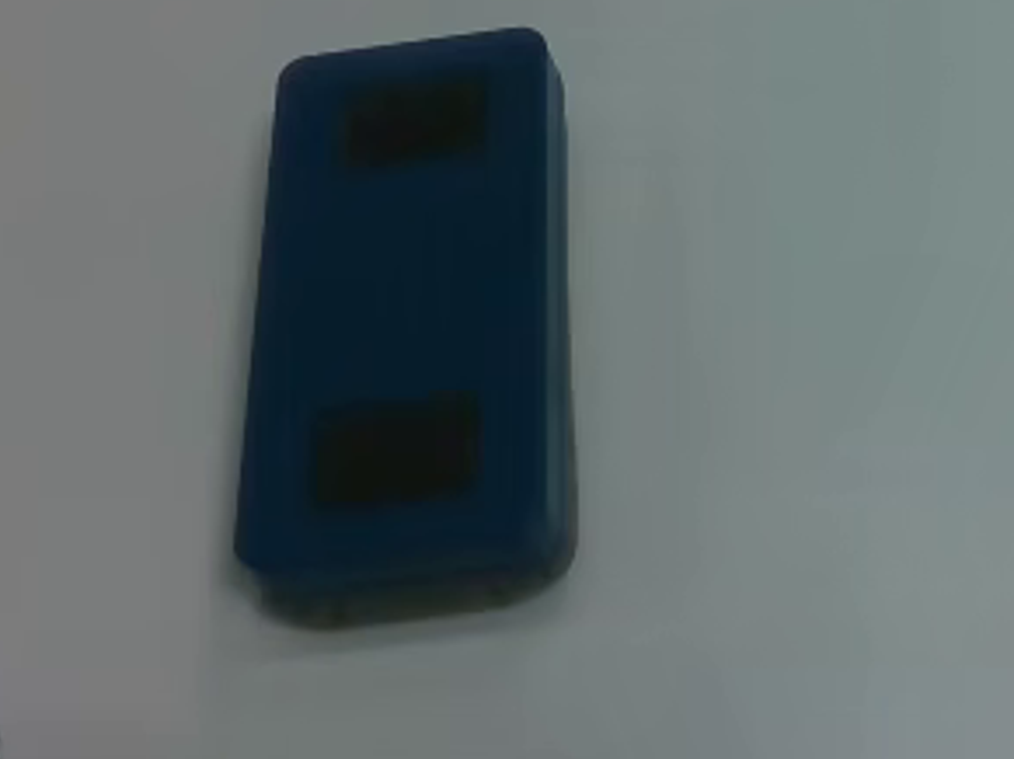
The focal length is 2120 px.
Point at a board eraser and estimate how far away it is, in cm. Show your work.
Pixel: (405, 464)
Opposite edges: (254, 322), (564, 315)
Size in the image = sqrt((564 - 254)^2 + (322 - 315)^2) = 310 px
Physical size: about 5.6 cm
Distance = focal length * physical size / size in the image = 2120 * 5.6 / 310 = 38.3 cm
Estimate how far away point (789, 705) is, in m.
0.361
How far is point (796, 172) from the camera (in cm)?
42.7
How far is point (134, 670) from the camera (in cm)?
37.4
